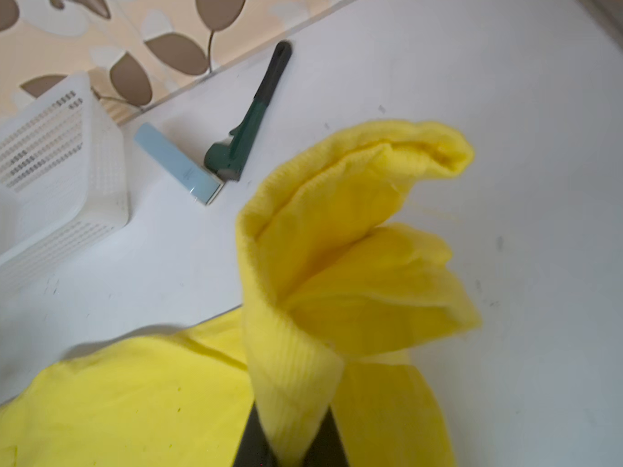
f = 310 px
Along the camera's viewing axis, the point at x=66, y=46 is 0.417m out.
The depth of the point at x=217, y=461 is 0.307m.
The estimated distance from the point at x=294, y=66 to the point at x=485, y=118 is 0.271m.
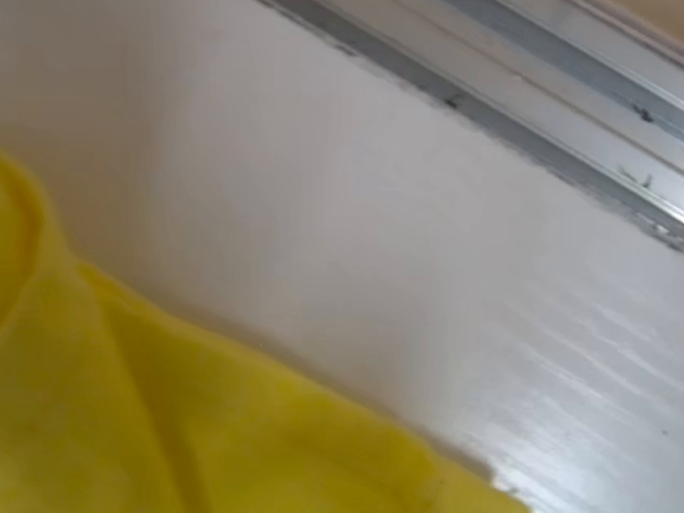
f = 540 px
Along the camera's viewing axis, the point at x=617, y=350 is 0.133m out.
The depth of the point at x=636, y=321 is 0.133m.
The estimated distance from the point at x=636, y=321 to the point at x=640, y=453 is 0.029m.
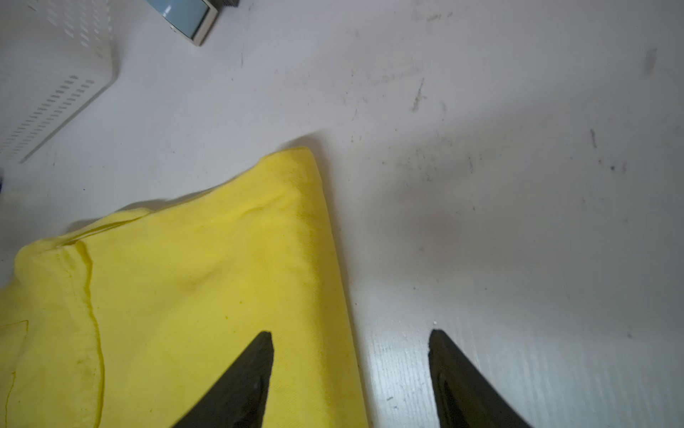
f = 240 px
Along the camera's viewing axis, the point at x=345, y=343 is 0.164m out.
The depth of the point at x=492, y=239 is 0.146m.
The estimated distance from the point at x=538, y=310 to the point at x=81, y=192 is 0.495m.
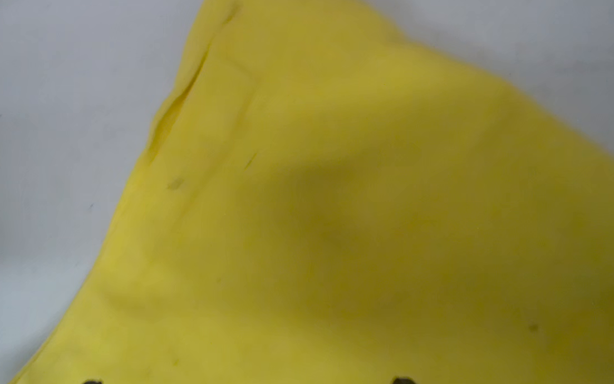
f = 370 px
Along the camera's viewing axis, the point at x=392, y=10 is 0.222m out.
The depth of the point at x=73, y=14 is 0.250m.
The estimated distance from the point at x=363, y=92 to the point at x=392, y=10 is 0.060m.
